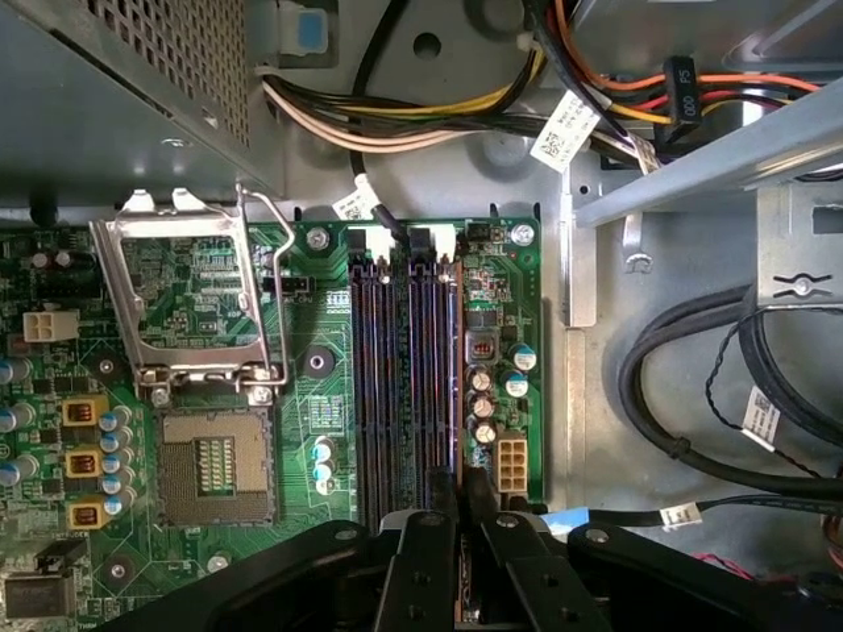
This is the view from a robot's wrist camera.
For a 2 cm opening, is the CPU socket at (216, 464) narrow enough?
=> No
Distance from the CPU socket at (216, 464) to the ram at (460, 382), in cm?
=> 9.2 cm
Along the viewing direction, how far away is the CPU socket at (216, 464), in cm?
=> 18.5 cm
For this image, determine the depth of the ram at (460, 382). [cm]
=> 17.7 cm
